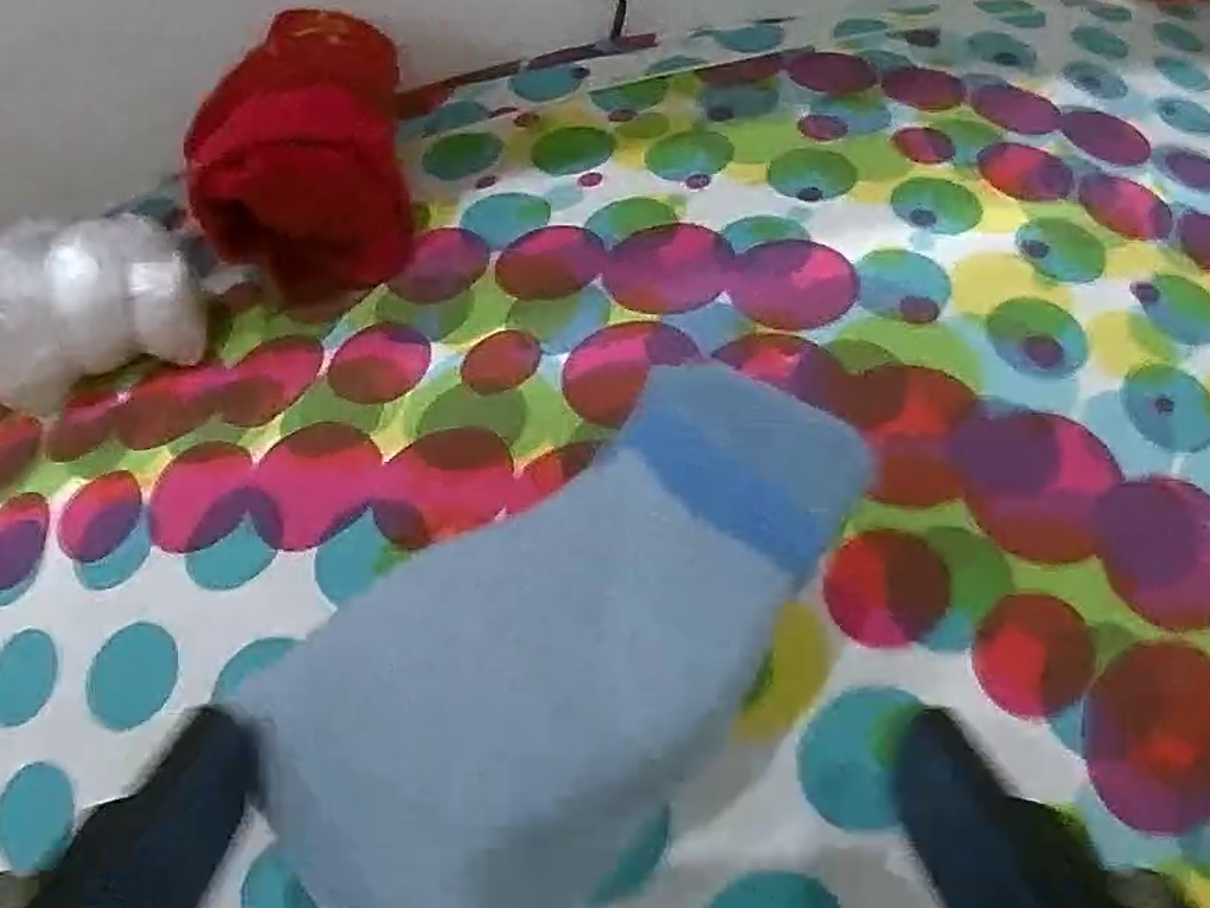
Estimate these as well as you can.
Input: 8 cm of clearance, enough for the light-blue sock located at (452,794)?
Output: yes
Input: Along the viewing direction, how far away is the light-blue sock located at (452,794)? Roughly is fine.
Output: roughly 9 cm
